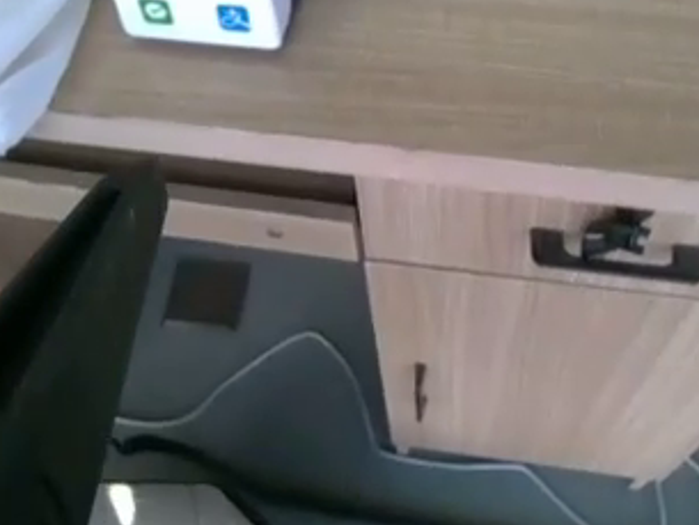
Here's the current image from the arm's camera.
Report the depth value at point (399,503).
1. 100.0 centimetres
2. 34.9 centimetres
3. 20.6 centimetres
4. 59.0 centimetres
1
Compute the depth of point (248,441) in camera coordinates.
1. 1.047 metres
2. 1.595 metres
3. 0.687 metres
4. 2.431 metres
1
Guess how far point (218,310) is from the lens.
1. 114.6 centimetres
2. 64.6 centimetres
1
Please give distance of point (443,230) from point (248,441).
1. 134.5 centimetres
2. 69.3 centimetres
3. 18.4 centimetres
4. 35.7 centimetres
2
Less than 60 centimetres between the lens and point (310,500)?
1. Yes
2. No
2
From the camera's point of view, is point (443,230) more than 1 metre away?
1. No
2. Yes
1
